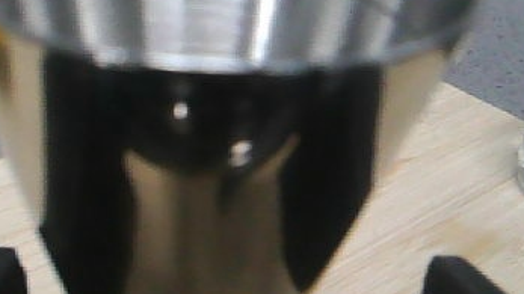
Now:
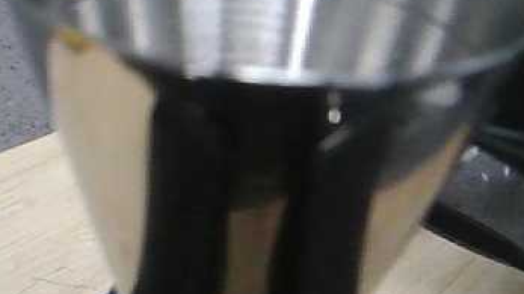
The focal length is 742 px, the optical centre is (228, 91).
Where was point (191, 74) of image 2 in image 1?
moved
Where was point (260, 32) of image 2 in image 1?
moved
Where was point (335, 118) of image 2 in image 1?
moved
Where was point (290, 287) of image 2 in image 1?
on the gripper
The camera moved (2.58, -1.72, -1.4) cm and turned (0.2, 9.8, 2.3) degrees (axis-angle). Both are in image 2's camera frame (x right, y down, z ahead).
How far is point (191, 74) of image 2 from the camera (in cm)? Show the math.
Same point in image 1: it moved, so can't triangulate
Depth by eye ≈ 4.8 cm
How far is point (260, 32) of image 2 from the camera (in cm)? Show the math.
Same point in image 1: it moved, so can't triangulate
Depth by eye ≈ 9.8 cm
